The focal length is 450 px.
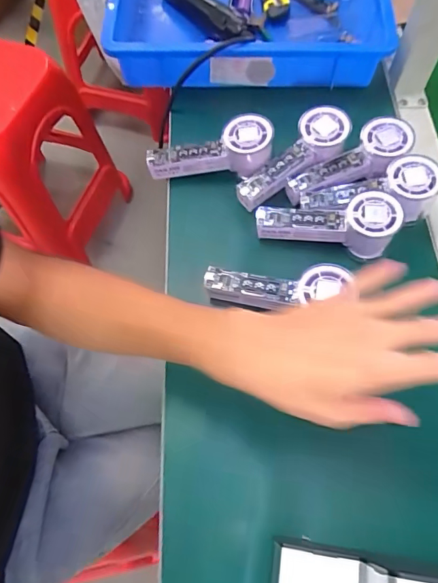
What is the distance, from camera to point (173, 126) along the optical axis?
63.9 cm

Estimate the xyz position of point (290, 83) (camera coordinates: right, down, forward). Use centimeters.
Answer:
(9.8, -28.5, 60.5)

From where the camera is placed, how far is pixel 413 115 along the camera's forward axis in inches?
23.53

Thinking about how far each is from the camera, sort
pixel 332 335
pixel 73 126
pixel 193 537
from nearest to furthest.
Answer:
pixel 332 335, pixel 193 537, pixel 73 126

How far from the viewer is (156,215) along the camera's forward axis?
199.7 cm

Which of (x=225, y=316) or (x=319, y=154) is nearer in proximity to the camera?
(x=225, y=316)

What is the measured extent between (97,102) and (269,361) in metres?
1.68

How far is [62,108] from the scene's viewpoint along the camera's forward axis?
1.17 metres

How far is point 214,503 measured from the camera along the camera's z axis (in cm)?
40.2

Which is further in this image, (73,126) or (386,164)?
(73,126)

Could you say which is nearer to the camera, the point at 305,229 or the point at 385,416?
the point at 385,416

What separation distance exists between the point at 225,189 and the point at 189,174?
4.7cm

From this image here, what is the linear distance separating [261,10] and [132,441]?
26.37 inches

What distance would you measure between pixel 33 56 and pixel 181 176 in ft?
2.72

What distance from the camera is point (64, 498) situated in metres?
0.52

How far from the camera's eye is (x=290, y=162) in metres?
0.51

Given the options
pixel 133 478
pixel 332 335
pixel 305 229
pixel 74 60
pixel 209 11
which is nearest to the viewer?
pixel 332 335

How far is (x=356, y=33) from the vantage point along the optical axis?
622 millimetres

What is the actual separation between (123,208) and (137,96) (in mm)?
423

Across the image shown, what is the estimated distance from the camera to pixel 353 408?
1.030 feet

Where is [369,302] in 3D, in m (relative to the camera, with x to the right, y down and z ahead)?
(0.110, 0.008, 0.328)

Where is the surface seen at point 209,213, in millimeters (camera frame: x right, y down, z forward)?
(-11, -98, 559)

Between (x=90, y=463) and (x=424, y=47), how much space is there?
2.187 feet
